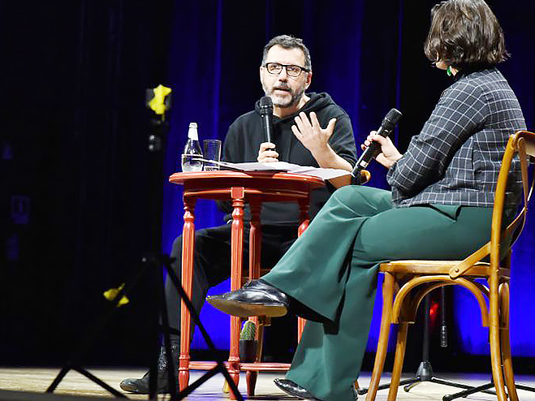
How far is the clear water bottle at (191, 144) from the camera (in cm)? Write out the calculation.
Edges: (189, 123), (192, 172)
True span ≈ 13.8 cm
Apparent span = √((192 - 189)² + (172 - 123)²) = 49 px
Focal length ≈ 1720 px
Depth = focal length × true span / apparent span = 1720 × 13.8 / 49 = 484.4 cm
